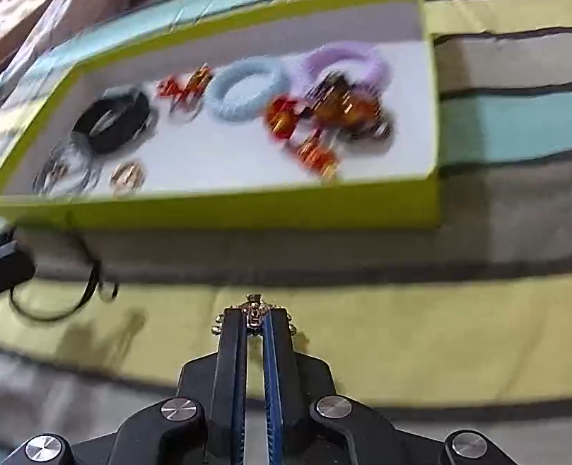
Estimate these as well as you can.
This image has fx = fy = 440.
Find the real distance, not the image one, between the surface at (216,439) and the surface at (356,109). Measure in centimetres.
16.0 cm.
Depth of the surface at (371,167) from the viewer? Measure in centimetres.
19.4 cm.
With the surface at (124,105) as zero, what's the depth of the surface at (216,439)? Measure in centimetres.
-21.1 cm.
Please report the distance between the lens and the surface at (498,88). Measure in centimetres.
19.7 cm.
